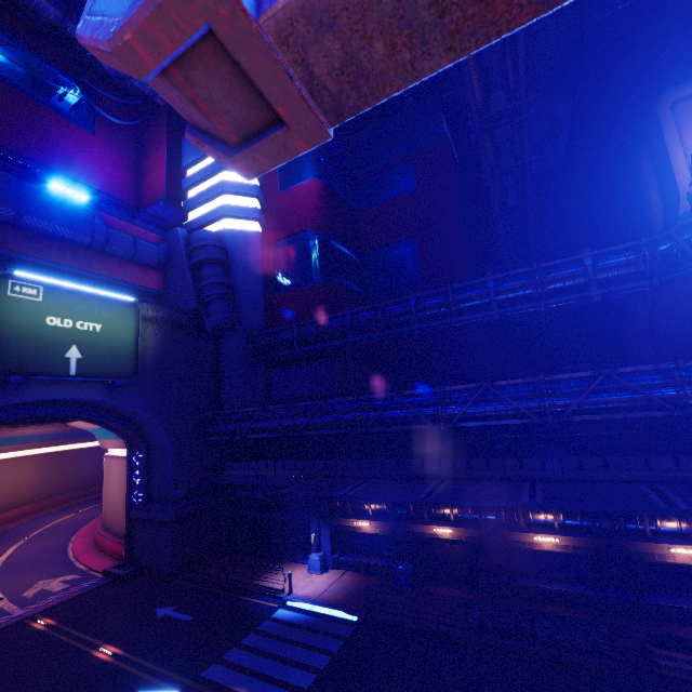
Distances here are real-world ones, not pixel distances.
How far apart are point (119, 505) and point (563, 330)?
147 ft

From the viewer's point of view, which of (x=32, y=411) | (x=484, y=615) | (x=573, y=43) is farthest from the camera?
(x=573, y=43)

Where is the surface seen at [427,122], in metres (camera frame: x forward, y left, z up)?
(36.06, -8.51, 23.27)

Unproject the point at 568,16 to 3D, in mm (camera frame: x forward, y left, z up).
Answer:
(42844, -27514, 40769)

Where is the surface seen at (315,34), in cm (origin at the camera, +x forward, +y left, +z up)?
(65, 6, 59)

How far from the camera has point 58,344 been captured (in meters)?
19.7

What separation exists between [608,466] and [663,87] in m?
52.1

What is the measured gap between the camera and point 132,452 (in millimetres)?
27297

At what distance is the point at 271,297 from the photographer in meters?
32.7

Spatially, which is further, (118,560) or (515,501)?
(118,560)

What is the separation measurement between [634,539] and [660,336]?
550 inches

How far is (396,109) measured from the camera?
177 ft

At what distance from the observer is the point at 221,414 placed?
29609 mm

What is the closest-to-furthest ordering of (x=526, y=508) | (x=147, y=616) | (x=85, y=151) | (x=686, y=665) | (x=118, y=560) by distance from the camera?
(x=686, y=665) → (x=526, y=508) → (x=147, y=616) → (x=118, y=560) → (x=85, y=151)

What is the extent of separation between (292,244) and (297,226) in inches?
68.4

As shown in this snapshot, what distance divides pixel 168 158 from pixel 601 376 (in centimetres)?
4198

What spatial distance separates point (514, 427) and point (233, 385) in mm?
21837

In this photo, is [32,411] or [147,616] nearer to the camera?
[147,616]

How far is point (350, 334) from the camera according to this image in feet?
84.2

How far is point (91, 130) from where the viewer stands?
114 ft

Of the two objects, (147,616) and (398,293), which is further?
(398,293)

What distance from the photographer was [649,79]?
42625 mm

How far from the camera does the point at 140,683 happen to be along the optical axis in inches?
547
